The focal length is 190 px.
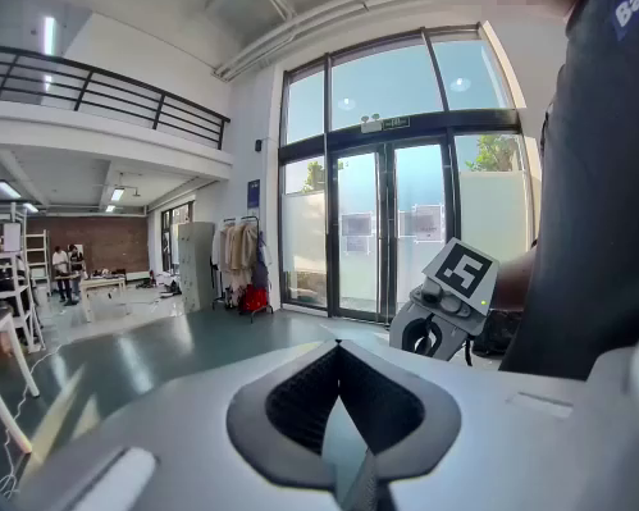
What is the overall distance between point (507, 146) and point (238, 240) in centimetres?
362.9

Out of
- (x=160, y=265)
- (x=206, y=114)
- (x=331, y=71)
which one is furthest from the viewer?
(x=160, y=265)

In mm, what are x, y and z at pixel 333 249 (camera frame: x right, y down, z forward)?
(193, -88, 2655)

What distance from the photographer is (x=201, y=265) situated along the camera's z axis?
334.0 cm

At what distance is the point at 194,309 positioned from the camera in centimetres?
343.2

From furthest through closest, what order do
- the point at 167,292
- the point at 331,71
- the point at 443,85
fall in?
1. the point at 167,292
2. the point at 331,71
3. the point at 443,85

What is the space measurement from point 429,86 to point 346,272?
2.761 meters

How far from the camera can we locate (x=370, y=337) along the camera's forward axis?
2104mm

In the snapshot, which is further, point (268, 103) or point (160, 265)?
point (160, 265)

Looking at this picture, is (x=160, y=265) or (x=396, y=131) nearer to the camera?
(x=396, y=131)

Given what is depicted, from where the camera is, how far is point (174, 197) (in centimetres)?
439.1

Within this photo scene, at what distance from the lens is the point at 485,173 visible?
163.1 cm

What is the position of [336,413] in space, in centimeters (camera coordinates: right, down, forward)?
(9.0, 106.4, 110.3)

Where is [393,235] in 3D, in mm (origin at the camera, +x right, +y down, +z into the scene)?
(904, -249, 2241)

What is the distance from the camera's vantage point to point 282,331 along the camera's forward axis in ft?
7.769

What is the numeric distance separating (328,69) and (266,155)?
5.805ft

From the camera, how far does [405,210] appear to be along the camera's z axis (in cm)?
215.0

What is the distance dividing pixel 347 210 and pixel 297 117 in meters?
1.857

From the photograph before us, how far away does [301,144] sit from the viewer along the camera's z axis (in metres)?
2.727

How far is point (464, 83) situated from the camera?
1.512 meters

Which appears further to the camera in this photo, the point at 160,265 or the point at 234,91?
the point at 160,265

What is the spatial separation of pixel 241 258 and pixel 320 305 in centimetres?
133.2

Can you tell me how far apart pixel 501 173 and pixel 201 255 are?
4.690 m
